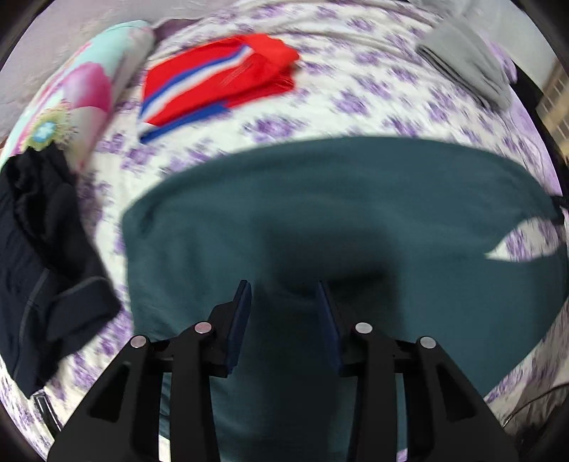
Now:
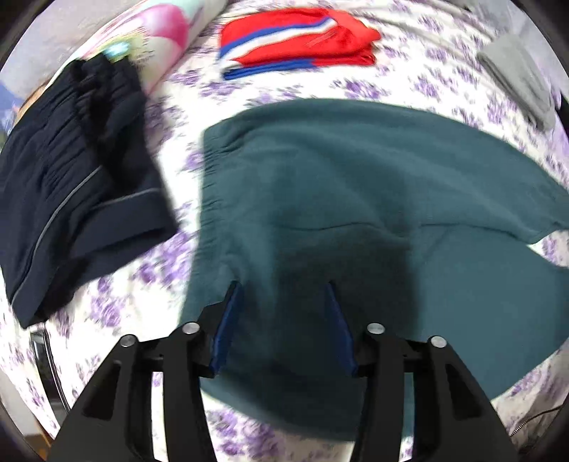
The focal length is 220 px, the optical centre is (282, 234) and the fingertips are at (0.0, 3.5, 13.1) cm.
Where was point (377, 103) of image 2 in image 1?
[285, 143]
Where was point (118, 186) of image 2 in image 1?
[67, 276]
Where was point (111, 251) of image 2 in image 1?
[75, 334]
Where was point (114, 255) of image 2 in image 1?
[78, 335]
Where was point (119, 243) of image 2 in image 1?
[79, 328]
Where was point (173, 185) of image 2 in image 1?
[110, 267]
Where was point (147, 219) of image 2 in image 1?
[94, 304]
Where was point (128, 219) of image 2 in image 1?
[80, 307]
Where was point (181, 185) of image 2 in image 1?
[115, 268]
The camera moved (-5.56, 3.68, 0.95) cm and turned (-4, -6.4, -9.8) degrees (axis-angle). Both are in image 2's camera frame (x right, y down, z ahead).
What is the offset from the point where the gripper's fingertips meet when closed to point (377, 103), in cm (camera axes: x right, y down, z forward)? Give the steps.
Match in image 1: (285, 143)
Lens distortion: too large to triangulate
Depth by eye ~ 18.0 cm
Right of the camera ~ 9.7 cm
Down from the camera ~ -13.4 cm
Offset = (right, down, depth) - fingertips = (9.7, -13.4, 18.0) - (0.0, 3.5, 13.1) = (9.7, -16.9, 4.9) cm
Is that point where the fingertips would close? no
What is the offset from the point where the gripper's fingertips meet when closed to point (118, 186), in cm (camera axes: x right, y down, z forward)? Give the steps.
Match in image 1: (67, 276)
Lens distortion: too large to triangulate
Depth by eye ~ 13.9 cm
Right of the camera ~ -13.4 cm
Down from the camera ~ -3.9 cm
Offset = (right, down, depth) - fingertips = (-13.4, -3.9, 13.9) - (0.0, 3.5, 13.1) = (-13.4, -7.4, 0.8) cm
Is that point where the fingertips would close? no
